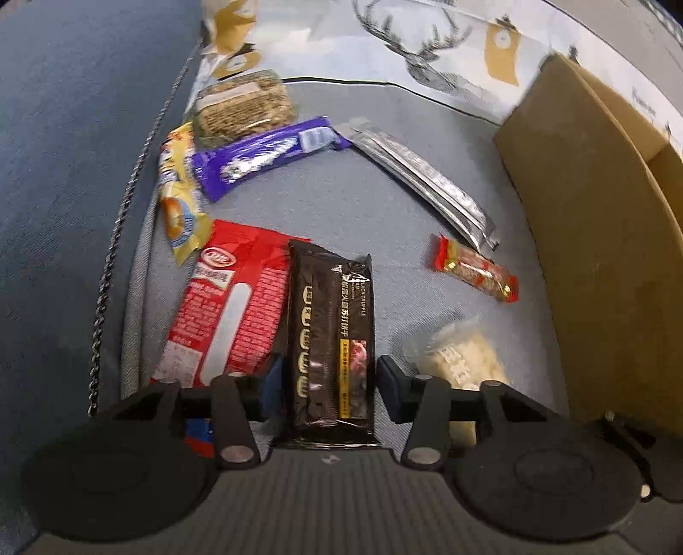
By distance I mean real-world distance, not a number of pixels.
Distance of the spot at pixel (59, 261) relative to the spot at pixel (562, 225)?

As the crow flies, the spot at pixel (562, 225) to the spot at pixel (59, 261) is 322 millimeters.

In this image, is the spot at pixel (450, 189) over 90 millimeters away from the camera? Write 1 for yes and 0 for no.

1

Distance of the spot at pixel (405, 29) from the lens?

Relative to the camera, the spot at pixel (405, 29) sits at a depth of 335 millimeters.

